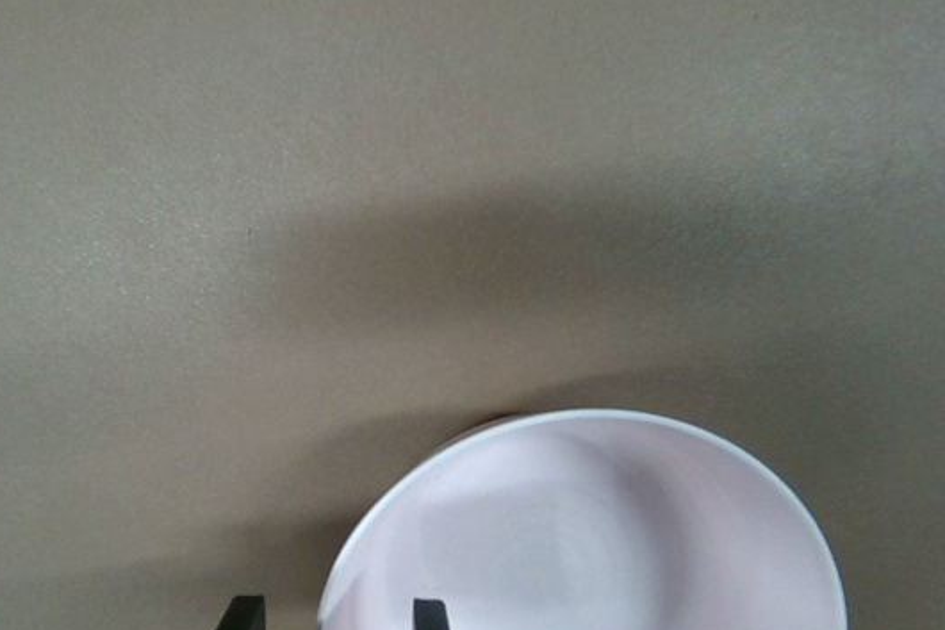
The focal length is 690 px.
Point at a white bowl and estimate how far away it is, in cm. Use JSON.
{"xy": [614, 555], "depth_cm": 19.4}
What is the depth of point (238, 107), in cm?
17.3
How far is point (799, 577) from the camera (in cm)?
15.7
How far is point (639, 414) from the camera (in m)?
0.149
